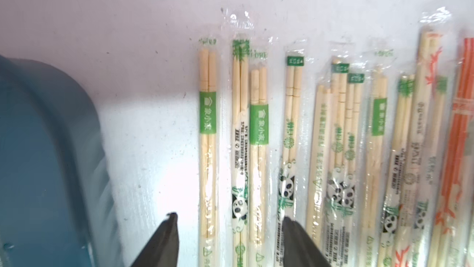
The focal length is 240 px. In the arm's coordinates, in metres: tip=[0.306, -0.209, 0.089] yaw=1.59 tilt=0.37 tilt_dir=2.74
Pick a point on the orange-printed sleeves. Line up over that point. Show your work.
Orange-printed sleeves: pixel (460, 128)
Going straight down, the gripper lands at: (210, 160)
Gap right in the picture ~ 0.195 m
Gap up in the picture ~ 0.015 m
Picture right, in the arm's axes = (cos(yaw), sin(yaw)) = (cos(1.59), sin(1.59)) = (-0.019, 1.000)
Picture up, in the arm's axes = (-sin(yaw), cos(yaw)) = (-1.000, -0.019)
Move = gap right * picture right + gap up * picture up = 0.195 * (-0.019, 1.000) + 0.015 * (-1.000, -0.019) = (-0.019, 0.195) m
Goal = tip + move = (0.306, -0.209) + (-0.019, 0.195) = (0.287, -0.014) m
Distance to move = sqrt((-0.019)**2 + 0.195**2) = 0.196 m
Lined up before the move (within 0.02 m)? 0.196 >= 0.02, so no
